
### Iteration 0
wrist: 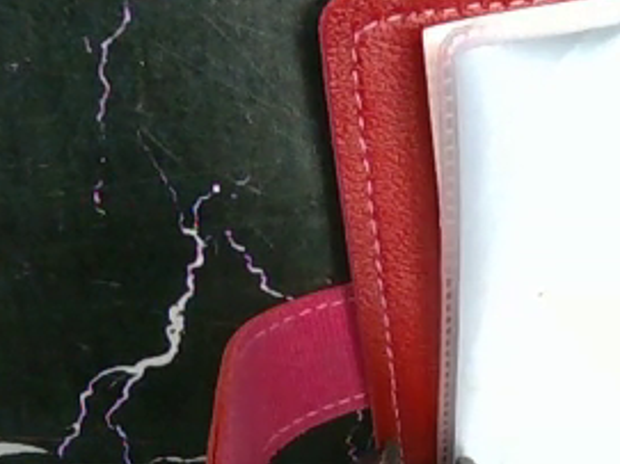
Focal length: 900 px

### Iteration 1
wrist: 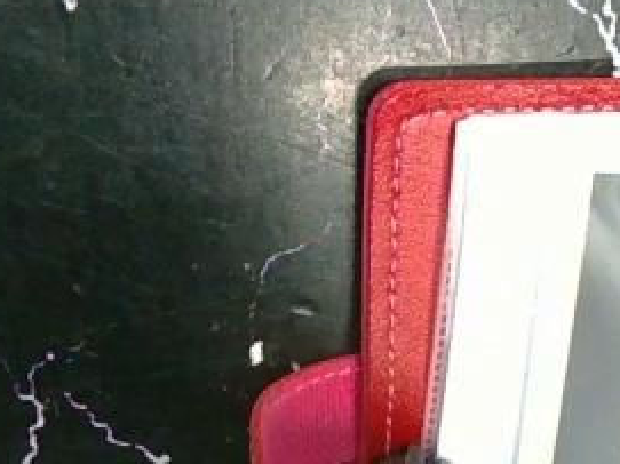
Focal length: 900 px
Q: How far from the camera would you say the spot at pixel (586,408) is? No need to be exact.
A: 138 mm.
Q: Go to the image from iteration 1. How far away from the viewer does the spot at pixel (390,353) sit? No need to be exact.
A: 133 mm.
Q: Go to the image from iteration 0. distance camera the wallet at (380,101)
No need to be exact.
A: 119 mm.
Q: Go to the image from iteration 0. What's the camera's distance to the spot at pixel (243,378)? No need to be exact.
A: 130 mm.
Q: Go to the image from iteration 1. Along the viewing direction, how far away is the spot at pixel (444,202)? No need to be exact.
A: 125 mm.
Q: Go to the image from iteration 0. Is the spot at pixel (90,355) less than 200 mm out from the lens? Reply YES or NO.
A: YES.
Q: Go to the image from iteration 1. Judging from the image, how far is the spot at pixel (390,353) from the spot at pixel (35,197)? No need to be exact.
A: 53 mm.
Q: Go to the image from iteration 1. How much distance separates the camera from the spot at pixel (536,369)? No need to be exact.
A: 136 mm.
